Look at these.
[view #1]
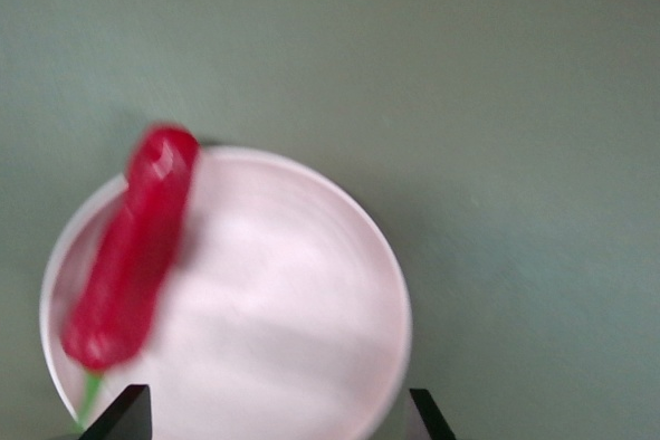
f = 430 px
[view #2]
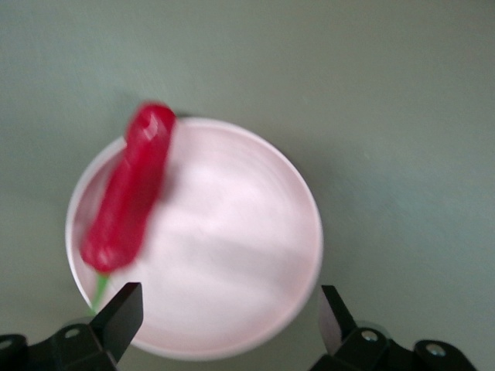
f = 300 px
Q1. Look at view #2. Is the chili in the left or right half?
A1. left

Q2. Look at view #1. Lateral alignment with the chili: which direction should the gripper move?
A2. left

